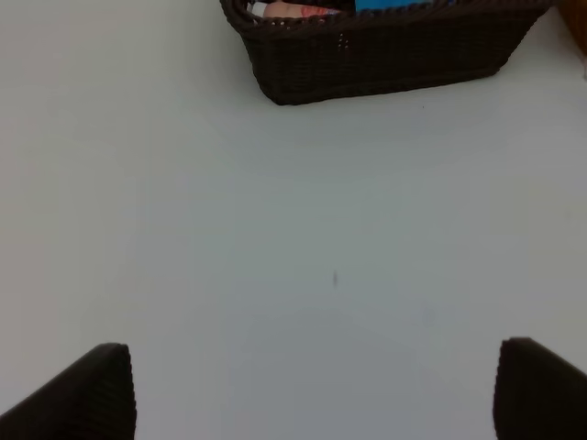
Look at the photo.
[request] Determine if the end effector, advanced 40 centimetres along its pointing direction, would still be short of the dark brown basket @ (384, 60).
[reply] Nope.
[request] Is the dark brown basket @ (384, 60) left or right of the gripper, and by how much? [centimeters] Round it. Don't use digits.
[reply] Six centimetres right.
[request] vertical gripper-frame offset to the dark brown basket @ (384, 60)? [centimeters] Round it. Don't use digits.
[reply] Three centimetres up.
